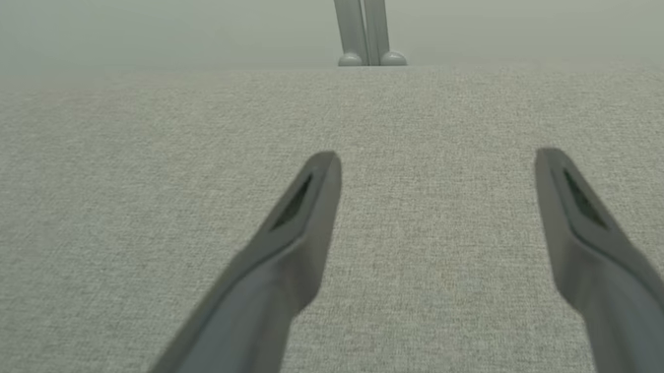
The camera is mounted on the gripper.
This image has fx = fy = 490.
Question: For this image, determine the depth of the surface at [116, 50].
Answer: 861 millimetres.

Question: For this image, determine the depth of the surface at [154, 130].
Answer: 395 millimetres.

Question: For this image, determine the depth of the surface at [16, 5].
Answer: 846 millimetres.

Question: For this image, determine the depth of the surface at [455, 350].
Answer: 218 millimetres.

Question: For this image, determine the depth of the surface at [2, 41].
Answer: 906 millimetres.

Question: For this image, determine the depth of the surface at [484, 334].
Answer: 220 millimetres.

